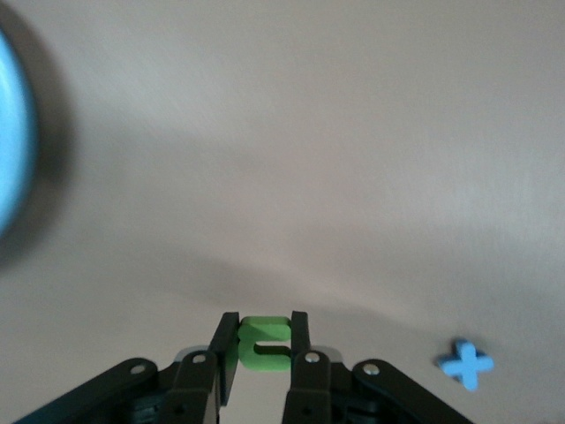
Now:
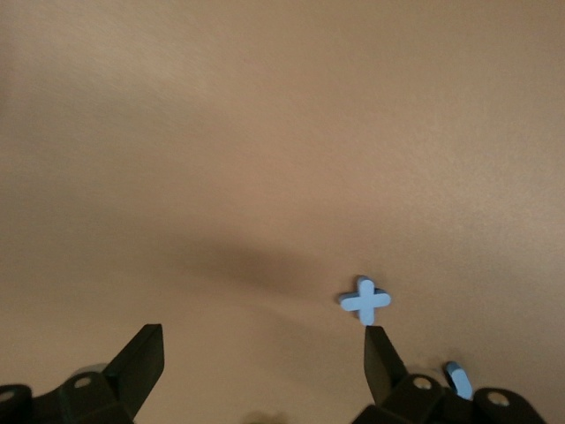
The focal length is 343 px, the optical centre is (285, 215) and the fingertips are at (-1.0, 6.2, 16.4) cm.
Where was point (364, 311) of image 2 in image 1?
[466, 375]
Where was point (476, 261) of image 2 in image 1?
out of view
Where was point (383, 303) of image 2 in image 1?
[486, 366]
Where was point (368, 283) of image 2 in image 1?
[469, 345]
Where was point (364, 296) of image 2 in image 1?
[465, 359]
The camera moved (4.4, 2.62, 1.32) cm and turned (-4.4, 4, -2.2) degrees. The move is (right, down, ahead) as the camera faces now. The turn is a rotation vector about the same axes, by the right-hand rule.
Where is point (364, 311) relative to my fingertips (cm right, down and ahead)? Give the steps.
In image 1: (466, 375)
Lens distortion: small
Corrected for the turn = (466, 375) rotated by (4.4, -4, 2.2) degrees = (426, 345)
Parallax in x = 426 − 364 = 62 px
Pixels from centre = 426 − 285 = 141 px
Depth = (focal length × move right − pixels from centre × move ahead) ÷ parallax = (343 × 4.4 − 141 × 1.32) ÷ 62 = (1509.2 − 186.12) ÷ 62 = 1323.08 ÷ 62 = 21.3 cm
Right of the camera = (x − centre x) × depth ÷ focal length = (364 − 285) × 21.3 ÷ 343 = 4.9 cm
Down from the camera = (y − centre y) × depth ÷ focal length = (311 − 215) × 21.3 ÷ 343 = 6.0 cm
Offset = (right, down, depth) − fingertips = (4.9, 6.0, 21.3) − (-1.0, 6.2, 16.4) = (5.9, -0.2, 4.9) cm
Between the fingers? no
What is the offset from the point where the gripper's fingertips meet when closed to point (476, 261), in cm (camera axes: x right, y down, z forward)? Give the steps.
In image 1: out of view, so can't triangulate
Estimated depth ≈ 20.7 cm
Right of the camera = (x − centre x) × depth ÷ focal length = (476 − 285) × 20.7 ÷ 343 = 11.5 cm
Down from the camera = (y − centre y) × depth ÷ focal length = (261 − 215) × 20.7 ÷ 343 = 2.8 cm
Offset = (right, down, depth) − fingertips = (11.5, 2.8, 20.7) − (-1.0, 6.2, 16.4) = (12.5, -3.4, 4.3) cm
Between the fingers? no
